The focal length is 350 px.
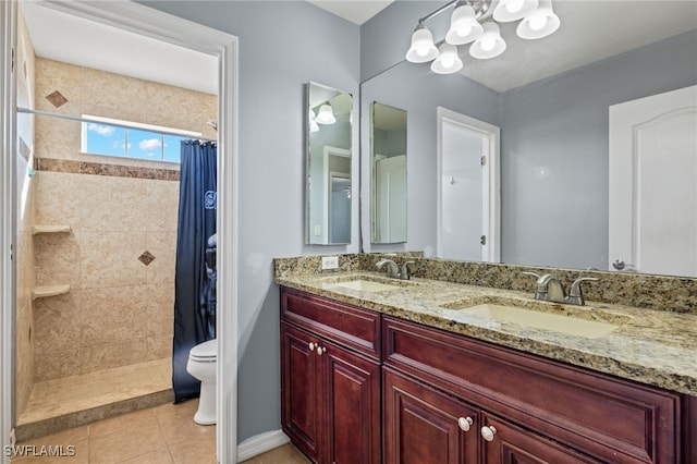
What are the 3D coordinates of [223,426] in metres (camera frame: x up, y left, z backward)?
(-0.98, 0.63, -1.78)

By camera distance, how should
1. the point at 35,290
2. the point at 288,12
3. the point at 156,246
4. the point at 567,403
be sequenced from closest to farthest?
the point at 567,403 < the point at 288,12 < the point at 35,290 < the point at 156,246

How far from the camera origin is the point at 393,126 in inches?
86.5

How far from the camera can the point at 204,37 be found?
1.70 meters

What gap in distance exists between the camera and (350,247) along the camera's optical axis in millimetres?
2271

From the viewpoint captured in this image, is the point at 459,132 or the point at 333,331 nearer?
the point at 333,331

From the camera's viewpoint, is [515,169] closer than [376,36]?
Yes

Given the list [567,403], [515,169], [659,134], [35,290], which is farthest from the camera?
[35,290]

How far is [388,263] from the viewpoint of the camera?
6.54 feet

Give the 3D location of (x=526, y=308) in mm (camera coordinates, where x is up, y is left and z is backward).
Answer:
(-285, -660, -1302)

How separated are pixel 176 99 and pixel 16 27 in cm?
176

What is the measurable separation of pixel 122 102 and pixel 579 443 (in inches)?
140

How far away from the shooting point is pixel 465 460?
100cm

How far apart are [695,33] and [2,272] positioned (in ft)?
8.37

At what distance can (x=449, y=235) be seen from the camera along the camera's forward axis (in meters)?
1.88

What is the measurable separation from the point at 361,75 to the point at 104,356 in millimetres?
2975

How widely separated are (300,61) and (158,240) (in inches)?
81.5

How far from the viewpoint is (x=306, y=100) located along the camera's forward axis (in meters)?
2.06

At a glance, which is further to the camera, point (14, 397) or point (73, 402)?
point (73, 402)

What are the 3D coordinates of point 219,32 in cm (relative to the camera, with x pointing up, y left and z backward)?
(99, 64, -175)

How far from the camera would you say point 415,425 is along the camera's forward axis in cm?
116

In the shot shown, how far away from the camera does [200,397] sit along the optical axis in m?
2.25

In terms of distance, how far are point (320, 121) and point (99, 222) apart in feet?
6.87
